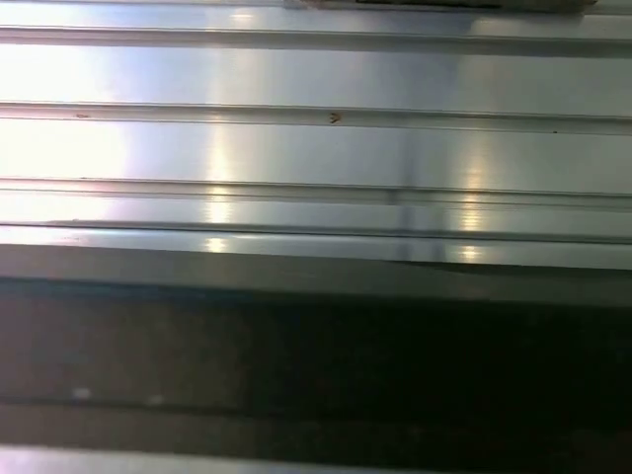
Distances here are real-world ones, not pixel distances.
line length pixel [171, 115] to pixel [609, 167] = 8.8 inches
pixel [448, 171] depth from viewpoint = 7.8 inches
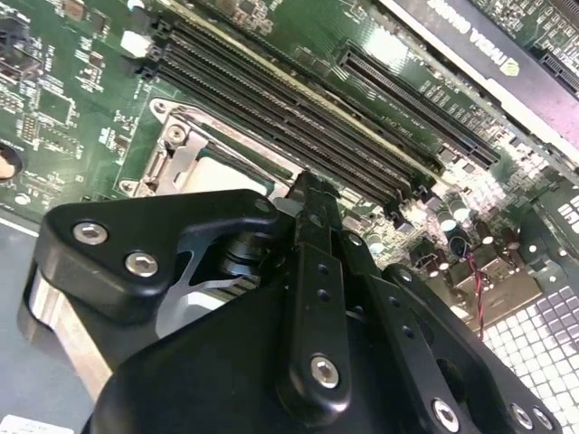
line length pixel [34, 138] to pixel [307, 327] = 7.5 inches
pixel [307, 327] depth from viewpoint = 2.8 inches
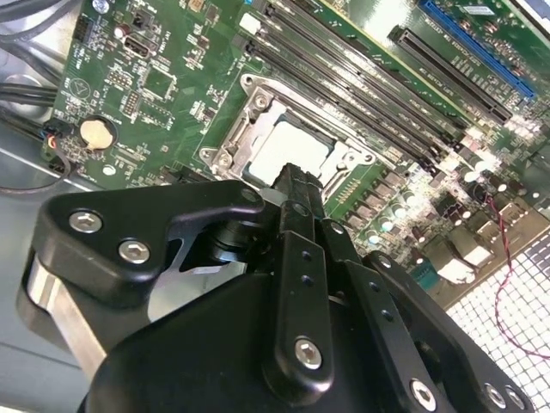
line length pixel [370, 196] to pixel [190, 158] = 5.1 inches
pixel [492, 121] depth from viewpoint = 8.6 inches
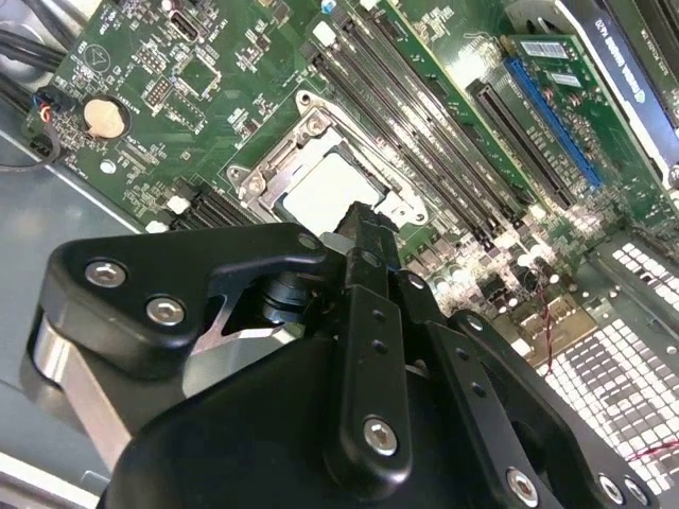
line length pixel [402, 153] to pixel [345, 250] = 4.6 inches
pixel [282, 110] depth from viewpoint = 8.6 inches
